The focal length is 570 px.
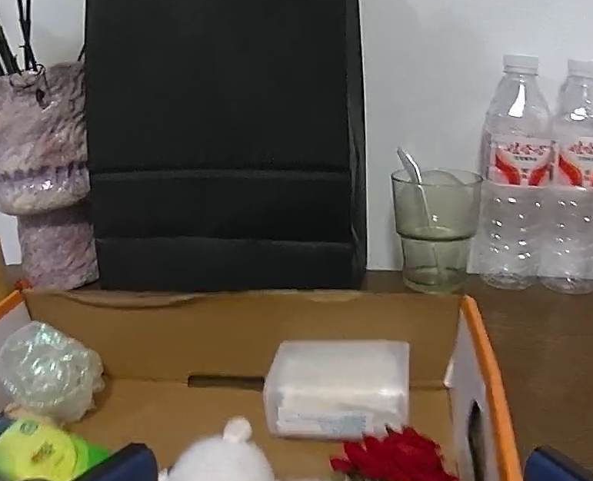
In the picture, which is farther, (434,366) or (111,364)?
(111,364)

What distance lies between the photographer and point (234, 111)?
1.564 ft

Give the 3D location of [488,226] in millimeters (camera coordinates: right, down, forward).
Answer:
(180, -16, 521)

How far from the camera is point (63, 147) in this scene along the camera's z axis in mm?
540

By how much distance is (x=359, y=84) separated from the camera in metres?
0.498

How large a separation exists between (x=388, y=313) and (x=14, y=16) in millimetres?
531

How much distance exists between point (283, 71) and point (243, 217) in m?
0.132

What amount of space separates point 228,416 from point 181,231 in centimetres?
21.2

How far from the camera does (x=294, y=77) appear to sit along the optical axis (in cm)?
45.3

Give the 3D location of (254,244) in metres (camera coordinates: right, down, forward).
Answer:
(-0.037, 0.003, 0.504)

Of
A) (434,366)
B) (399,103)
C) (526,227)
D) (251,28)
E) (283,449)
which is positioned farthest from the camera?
(399,103)

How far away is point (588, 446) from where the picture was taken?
0.300 m

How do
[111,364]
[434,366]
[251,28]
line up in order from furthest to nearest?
[251,28] > [111,364] > [434,366]

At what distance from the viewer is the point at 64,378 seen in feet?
1.116

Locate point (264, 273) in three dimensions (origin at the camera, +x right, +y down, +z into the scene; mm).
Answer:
(-29, 29, 509)

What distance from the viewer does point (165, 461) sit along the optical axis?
31.7cm

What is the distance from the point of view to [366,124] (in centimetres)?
56.6

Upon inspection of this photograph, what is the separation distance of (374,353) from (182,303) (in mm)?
134

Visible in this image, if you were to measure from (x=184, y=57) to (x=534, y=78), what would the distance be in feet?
1.027

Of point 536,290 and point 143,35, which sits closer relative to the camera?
point 143,35

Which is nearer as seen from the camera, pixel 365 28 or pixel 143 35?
pixel 143 35

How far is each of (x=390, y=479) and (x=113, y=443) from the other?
19.0 centimetres

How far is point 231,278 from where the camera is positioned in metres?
0.518
